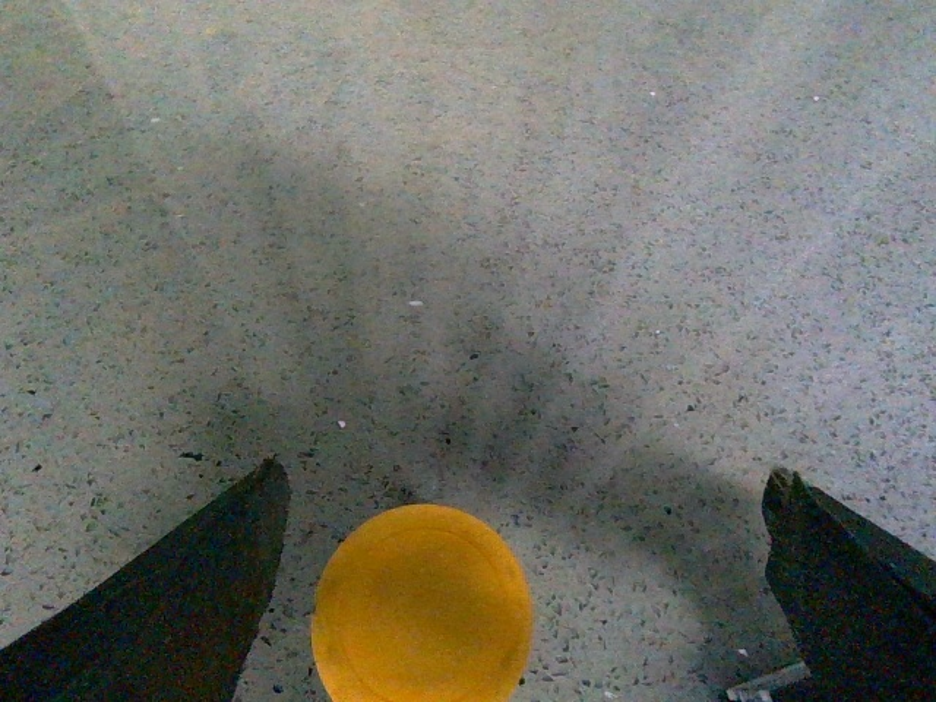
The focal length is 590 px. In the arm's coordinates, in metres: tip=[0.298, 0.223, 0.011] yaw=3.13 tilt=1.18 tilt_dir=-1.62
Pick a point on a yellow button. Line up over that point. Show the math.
Yellow button: at (421, 603)
Spot straight below the gripper: (465, 602)
Error right in the image ≈ -0.016 m
Error up in the image ≈ -0.019 m
Image right, in the arm's axes = (cos(yaw), sin(yaw)) = (cos(3.13), sin(3.13)) = (-1.000, 0.012)
Image up, in the arm's axes = (-sin(yaw), cos(yaw)) = (-0.012, -1.000)
Move = error right · image right + error up · image up = -0.016 · (-1.000, 0.012) + (-0.019) · (-0.012, -1.000) = (0.016, 0.019) m
New position = tip + move = (0.298, 0.223) + (0.016, 0.019) = (0.314, 0.242) m
Length of the move = √(0.016² + 0.019²) = 0.025 m
Lined up already (within 0.02 m)? 0.025 ≥ 0.02, so no
